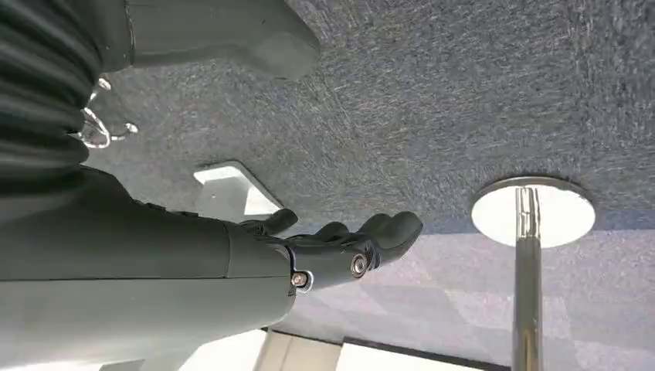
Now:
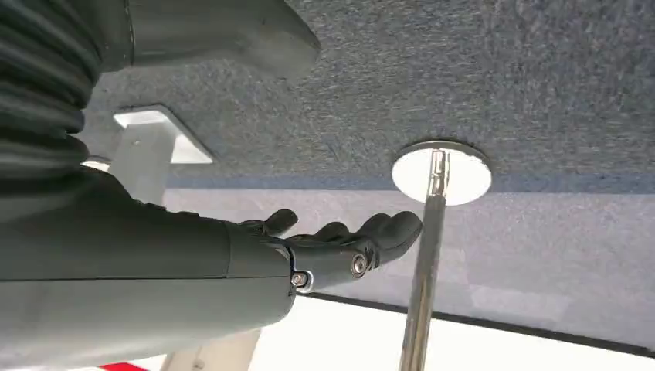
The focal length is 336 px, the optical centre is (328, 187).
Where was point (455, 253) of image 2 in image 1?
[553, 302]
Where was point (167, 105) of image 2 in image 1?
[240, 161]
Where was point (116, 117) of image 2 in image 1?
[195, 174]
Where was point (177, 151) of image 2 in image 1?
[249, 204]
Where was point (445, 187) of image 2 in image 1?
[537, 227]
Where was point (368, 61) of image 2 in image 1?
[441, 100]
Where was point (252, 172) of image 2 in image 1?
[321, 220]
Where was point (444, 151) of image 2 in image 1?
[531, 188]
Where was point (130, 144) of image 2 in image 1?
[208, 198]
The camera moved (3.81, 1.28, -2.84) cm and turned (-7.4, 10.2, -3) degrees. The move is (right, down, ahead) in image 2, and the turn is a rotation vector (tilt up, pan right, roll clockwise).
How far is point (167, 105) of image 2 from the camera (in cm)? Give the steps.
In image 1: (240, 161)
Lens distortion: small
Corrected for the turn = (240, 161) rotated by (7.4, -10.2, 3) degrees = (172, 107)
Disparity in x = 172 - 167 = 5 px, too small to triangulate
Depth ≈ 110.6 cm
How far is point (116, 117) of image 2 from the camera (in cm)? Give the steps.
In image 1: (195, 174)
Lens distortion: small
Corrected for the turn = (195, 174) rotated by (7.4, -10.2, 3) degrees = (119, 117)
Disparity in x = 119 - 116 = 3 px, too small to triangulate
Depth ≈ 119.0 cm
